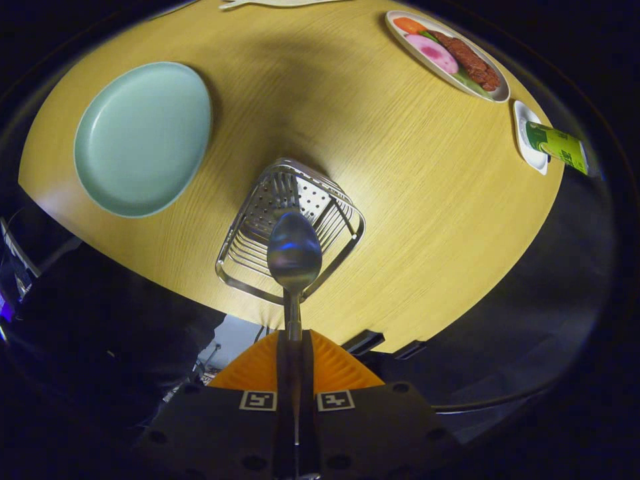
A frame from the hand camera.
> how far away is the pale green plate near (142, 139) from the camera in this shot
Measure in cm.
16.4 centimetres
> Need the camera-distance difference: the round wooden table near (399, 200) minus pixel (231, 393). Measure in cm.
17.3 centimetres
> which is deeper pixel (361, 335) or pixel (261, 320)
pixel (361, 335)
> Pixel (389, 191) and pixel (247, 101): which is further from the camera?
pixel (389, 191)
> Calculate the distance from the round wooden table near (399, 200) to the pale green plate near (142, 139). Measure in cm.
32.5 centimetres
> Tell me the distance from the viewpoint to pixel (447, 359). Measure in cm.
42.3 centimetres
